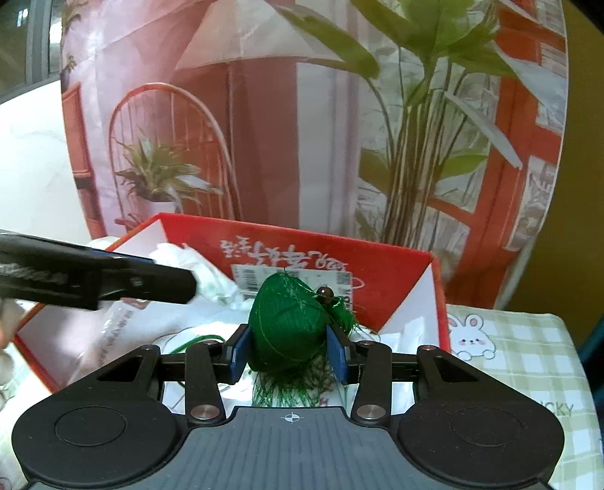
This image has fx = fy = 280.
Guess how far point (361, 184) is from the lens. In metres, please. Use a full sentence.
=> From the lens, point (361, 184) is about 0.415 metres away.
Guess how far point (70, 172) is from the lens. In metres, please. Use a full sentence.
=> From the lens, point (70, 172) is about 0.769 metres away.
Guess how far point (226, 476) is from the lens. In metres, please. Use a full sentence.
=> From the lens, point (226, 476) is about 0.038 metres away.
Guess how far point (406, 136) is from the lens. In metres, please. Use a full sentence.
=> From the lens, point (406, 136) is about 0.341 metres away.
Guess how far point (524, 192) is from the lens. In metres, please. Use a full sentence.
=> From the lens, point (524, 192) is about 0.279 metres away.
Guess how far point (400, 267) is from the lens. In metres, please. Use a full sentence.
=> From the lens, point (400, 267) is about 0.243 metres away.
